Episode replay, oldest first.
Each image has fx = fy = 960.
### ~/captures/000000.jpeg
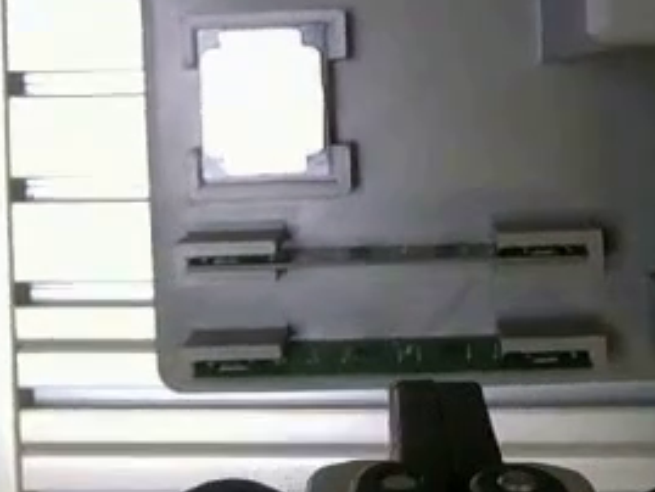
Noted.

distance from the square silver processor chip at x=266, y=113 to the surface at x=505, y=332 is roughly 11 centimetres
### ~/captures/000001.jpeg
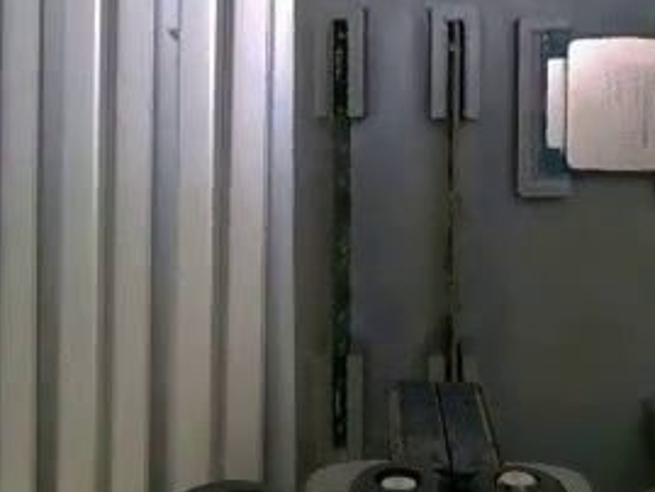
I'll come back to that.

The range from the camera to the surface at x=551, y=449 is 33 centimetres.
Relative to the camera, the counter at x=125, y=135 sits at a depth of 33 centimetres.
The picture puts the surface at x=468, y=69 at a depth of 29 centimetres.
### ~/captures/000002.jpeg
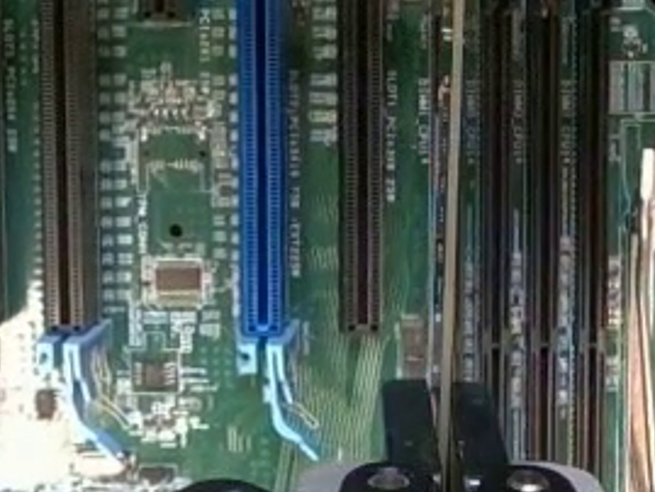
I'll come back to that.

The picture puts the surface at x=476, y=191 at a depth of 20 centimetres.
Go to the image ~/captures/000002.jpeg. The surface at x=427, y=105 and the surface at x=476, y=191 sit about 2 centimetres from each other.
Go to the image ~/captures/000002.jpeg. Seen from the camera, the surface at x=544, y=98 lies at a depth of 20 centimetres.
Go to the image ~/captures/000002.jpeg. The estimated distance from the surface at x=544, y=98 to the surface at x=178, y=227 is 8 centimetres.
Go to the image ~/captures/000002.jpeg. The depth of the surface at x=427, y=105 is 20 centimetres.
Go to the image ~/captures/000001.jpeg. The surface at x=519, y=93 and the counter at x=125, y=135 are 14 centimetres apart.
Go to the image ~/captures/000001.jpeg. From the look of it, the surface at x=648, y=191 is 31 centimetres from the camera.
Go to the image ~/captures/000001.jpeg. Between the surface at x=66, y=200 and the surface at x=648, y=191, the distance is 20 centimetres.
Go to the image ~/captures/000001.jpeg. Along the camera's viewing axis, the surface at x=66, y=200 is 34 centimetres out.
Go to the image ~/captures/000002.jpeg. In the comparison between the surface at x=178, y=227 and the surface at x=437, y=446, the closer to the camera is the surface at x=437, y=446.
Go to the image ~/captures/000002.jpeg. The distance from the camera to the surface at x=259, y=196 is 20 centimetres.
